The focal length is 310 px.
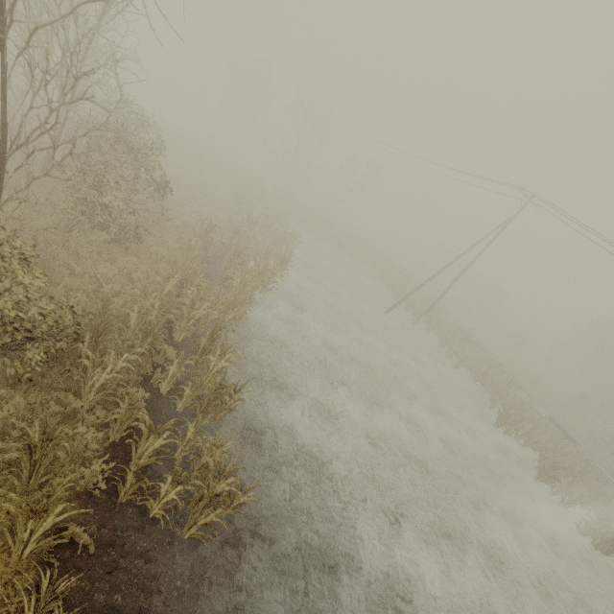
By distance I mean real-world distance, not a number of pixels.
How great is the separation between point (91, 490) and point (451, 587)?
9510 millimetres

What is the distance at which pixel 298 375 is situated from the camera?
39.2ft

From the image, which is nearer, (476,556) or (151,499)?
(151,499)

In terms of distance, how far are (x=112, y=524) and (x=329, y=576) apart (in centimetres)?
473

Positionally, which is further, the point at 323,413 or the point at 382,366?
the point at 382,366

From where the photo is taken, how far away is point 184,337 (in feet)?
31.4

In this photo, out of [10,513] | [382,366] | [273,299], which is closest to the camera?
[10,513]

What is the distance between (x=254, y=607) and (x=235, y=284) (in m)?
8.96

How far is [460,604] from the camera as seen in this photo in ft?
27.0

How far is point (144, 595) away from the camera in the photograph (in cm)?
498

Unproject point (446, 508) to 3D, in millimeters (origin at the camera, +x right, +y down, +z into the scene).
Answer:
(4959, 7174, 10906)

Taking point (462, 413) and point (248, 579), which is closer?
point (248, 579)

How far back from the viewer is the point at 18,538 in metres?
4.19

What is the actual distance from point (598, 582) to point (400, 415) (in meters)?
10.2

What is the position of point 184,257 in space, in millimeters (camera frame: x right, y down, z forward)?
(-4856, -1961, 12188)

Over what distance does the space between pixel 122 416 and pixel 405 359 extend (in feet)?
55.2

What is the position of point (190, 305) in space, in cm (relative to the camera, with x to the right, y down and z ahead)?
(-341, -4, 898)

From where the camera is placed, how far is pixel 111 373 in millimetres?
6742

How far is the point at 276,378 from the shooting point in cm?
1104

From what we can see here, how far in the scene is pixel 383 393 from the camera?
578 inches

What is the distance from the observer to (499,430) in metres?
19.2

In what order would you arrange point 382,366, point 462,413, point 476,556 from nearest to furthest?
point 476,556
point 382,366
point 462,413
